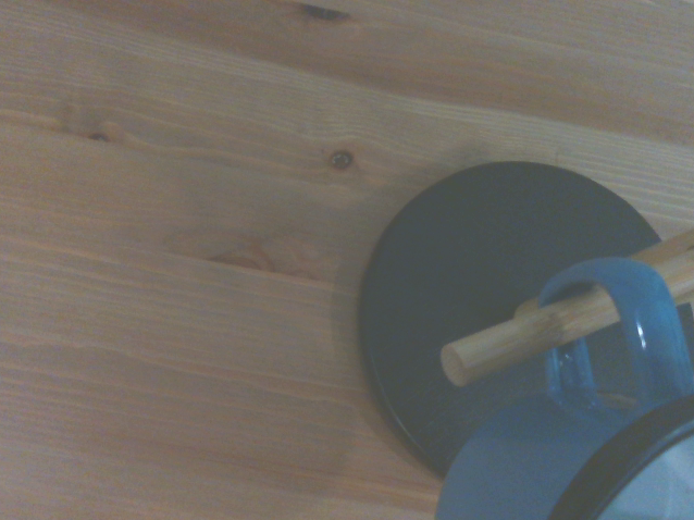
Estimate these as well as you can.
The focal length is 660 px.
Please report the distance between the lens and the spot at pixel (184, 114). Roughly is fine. 0.31m
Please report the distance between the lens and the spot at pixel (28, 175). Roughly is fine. 0.30m
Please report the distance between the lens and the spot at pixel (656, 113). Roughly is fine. 0.35m
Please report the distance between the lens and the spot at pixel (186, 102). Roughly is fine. 0.32m
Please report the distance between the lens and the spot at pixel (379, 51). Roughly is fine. 0.34m
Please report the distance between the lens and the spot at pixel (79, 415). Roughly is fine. 0.28m
